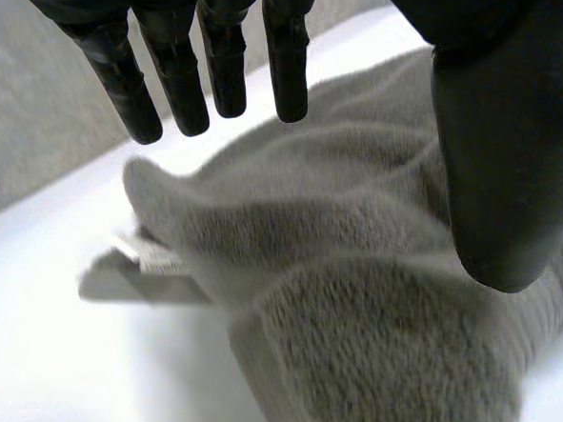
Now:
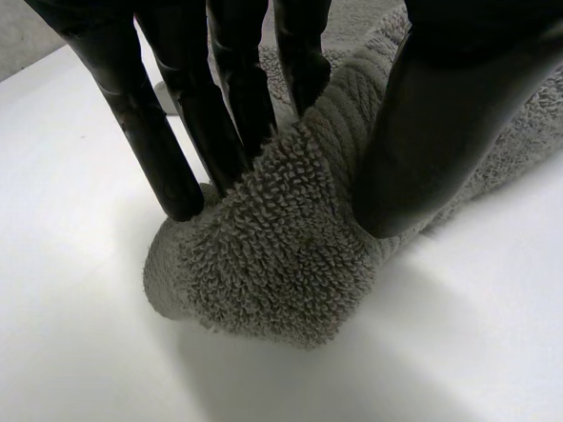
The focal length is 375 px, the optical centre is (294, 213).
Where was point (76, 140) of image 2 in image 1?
[18, 322]
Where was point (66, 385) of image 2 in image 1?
out of view
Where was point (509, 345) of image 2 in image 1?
out of view
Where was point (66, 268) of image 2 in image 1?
out of view
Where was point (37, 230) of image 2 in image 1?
out of view
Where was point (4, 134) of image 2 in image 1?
out of view
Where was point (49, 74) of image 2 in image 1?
[16, 225]
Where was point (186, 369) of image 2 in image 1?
out of view
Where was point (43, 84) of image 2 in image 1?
[7, 237]
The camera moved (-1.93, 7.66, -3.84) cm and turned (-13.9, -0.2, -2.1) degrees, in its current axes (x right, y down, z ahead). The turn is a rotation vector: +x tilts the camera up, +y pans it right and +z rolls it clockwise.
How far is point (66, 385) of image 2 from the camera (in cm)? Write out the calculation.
In image 1: out of view, so can't triangulate
Depth ≈ 20.8 cm
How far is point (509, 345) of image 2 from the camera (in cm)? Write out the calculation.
In image 1: out of view, so can't triangulate
Depth ≈ 17.3 cm
